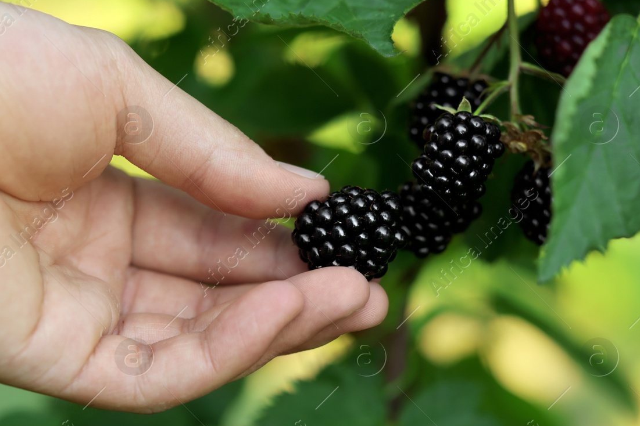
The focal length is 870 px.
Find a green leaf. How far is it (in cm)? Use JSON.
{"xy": [618, 140], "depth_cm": 16.0}
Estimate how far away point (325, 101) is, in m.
0.265
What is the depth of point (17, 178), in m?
0.214
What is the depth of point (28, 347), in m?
0.202
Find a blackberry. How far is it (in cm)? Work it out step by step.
Location: (350, 230)
Edges: (292, 239), (399, 224)
Apparent size = sqrt((399 - 292)**2 + (239 - 224)**2) = 108 px
Physical size ~ 2.5 cm
Depth = focal length * physical size / apparent size = 870 * 2.5 / 108 = 20.1 cm
